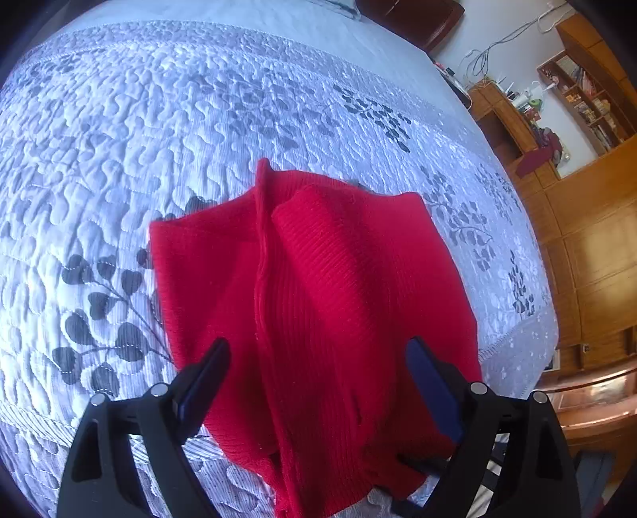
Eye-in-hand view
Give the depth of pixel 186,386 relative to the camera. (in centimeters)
It's 7.1 cm away.
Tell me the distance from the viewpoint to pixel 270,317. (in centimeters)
Somewhere near 13.9 cm.
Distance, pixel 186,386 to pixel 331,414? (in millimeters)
Best guess: 102 mm.
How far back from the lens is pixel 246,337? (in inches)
It's about 5.3 in away.
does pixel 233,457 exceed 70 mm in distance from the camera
yes
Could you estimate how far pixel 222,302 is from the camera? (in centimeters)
I'd say 13.5 cm.
